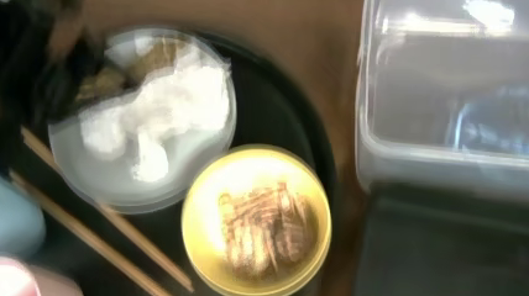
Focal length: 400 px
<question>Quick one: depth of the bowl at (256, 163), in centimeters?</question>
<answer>35 cm</answer>
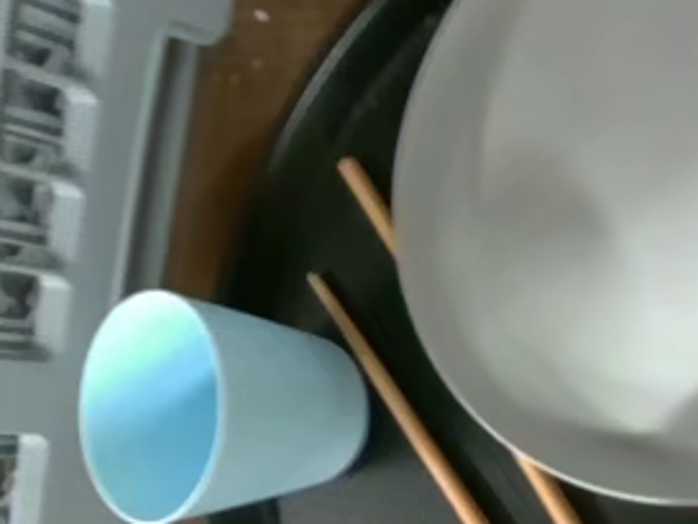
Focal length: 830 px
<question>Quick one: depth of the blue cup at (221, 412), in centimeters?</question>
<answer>25 cm</answer>
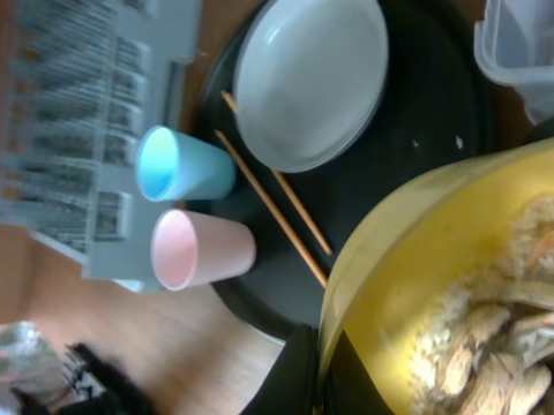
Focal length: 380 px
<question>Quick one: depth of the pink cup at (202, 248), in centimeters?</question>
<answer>34 cm</answer>
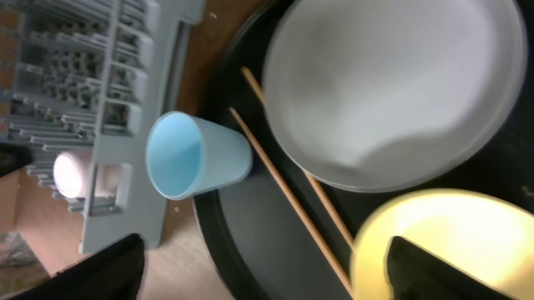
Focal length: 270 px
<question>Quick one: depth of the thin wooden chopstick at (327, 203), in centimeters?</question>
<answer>24 cm</answer>
